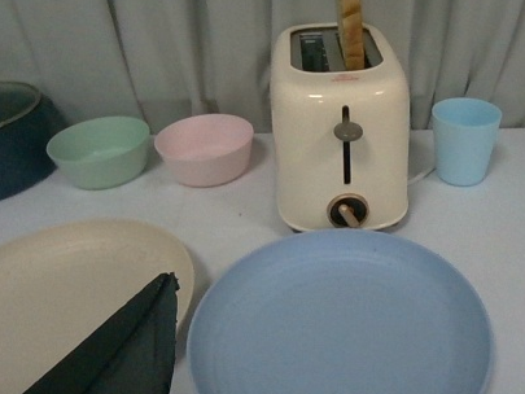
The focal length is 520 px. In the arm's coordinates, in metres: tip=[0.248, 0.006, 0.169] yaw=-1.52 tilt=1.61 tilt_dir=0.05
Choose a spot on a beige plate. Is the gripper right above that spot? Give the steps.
Beige plate: pixel (27, 309)
Going straight down, the gripper lands: below the picture
Error right in the picture ≈ -0.272 m
Error up in the picture ≈ 0.253 m
Picture right, in the arm's axes = (cos(yaw), sin(yaw)) = (cos(-1.52), sin(-1.52)) = (0.051, -0.999)
Picture up, in the arm's axes = (-sin(yaw), cos(yaw)) = (0.999, 0.051)
Move = error right · picture right + error up · picture up = -0.272 · (0.051, -0.999) + 0.253 · (0.999, 0.051) = (0.239, 0.285) m
Target = tip + move = (0.248, 0.006) + (0.239, 0.285) = (0.487, 0.291) m
Length of the move = √(0.239² + 0.285²) = 0.372 m
Lined up (within 0.02 m)? 0.372 ≥ 0.02, so no
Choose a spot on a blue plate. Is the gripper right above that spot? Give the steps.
Blue plate: pixel (337, 349)
Going straight down, the gripper lands: below the picture
Error right in the picture ≈ -0.006 m
Error up in the picture ≈ 0.208 m
Picture right, in the arm's axes = (cos(yaw), sin(yaw)) = (cos(-1.52), sin(-1.52)) = (0.051, -0.999)
Picture up, in the arm's axes = (-sin(yaw), cos(yaw)) = (0.999, 0.051)
Move = error right · picture right + error up · picture up = -0.006 · (0.051, -0.999) + 0.208 · (0.999, 0.051) = (0.207, 0.017) m
Target = tip + move = (0.248, 0.006) + (0.207, 0.017) = (0.455, 0.023) m
Length of the move = √(0.207² + 0.017²) = 0.208 m
Lined up (within 0.02 m)? 0.208 ≥ 0.02, so no
